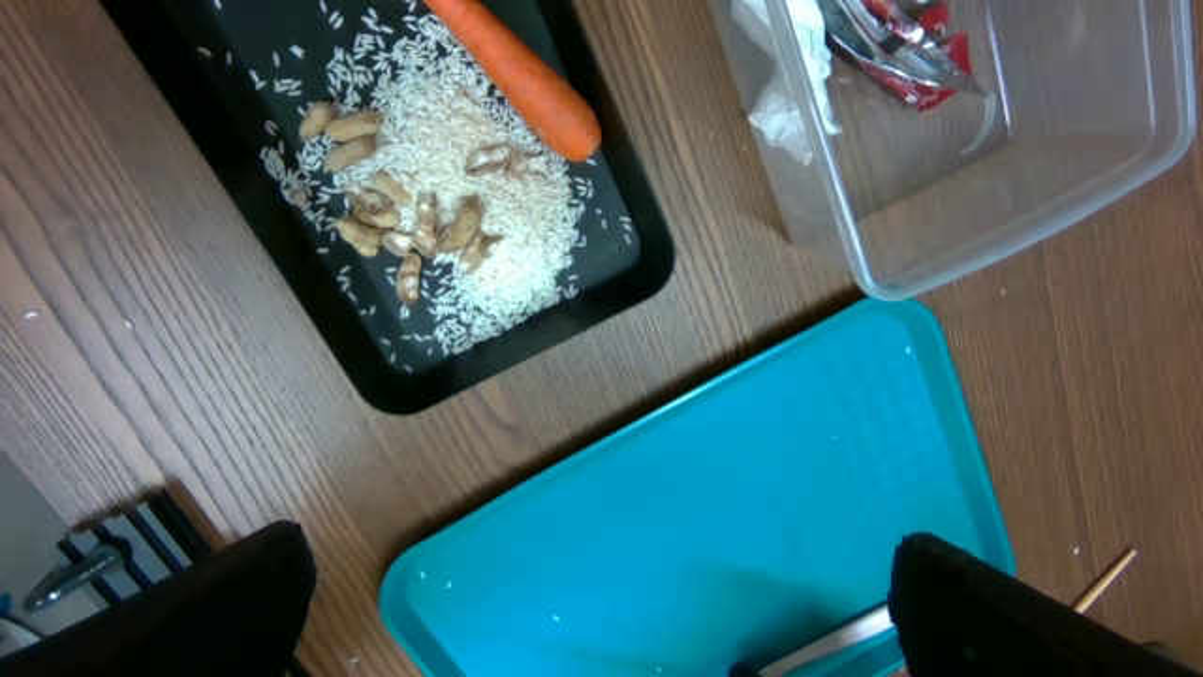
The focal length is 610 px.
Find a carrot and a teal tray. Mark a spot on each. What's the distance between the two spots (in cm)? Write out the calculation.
Carrot: at (546, 100), depth ≈ 30.9 cm
Teal tray: at (690, 548), depth ≈ 43.1 cm
Gap across the image ≈ 28.3 cm
Depth gap = 43.1 - 30.9 = 12.2 cm
Total distance = √(gap across the image² + depth gap²) = √(28.3² + 12.2²) = 30.8 cm
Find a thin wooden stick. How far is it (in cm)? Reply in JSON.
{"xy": [1113, 572], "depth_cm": 51.5}
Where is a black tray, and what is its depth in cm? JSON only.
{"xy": [403, 377], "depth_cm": 35.9}
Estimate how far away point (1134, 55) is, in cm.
29.9
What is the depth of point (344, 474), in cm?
37.3
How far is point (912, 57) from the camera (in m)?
0.311
